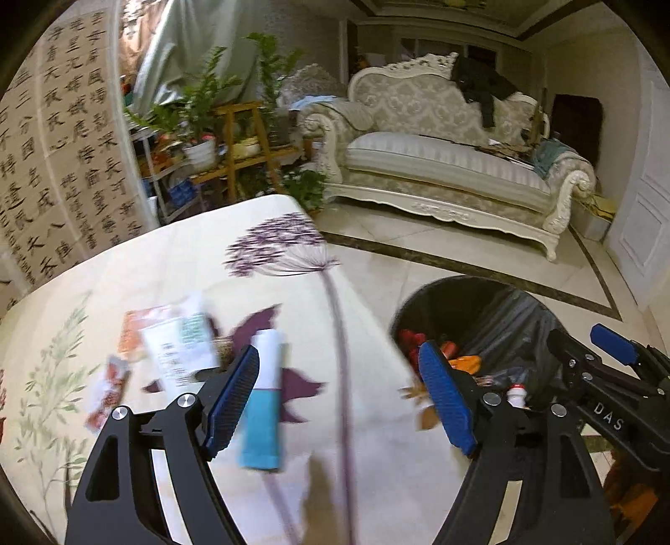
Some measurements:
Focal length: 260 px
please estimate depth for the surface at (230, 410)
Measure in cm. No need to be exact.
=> 7
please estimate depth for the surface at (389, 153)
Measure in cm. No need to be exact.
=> 128
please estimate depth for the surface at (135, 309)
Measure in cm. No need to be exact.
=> 21
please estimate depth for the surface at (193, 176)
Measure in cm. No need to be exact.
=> 95
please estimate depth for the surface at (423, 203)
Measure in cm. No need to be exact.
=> 141
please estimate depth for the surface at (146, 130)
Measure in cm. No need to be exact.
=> 75
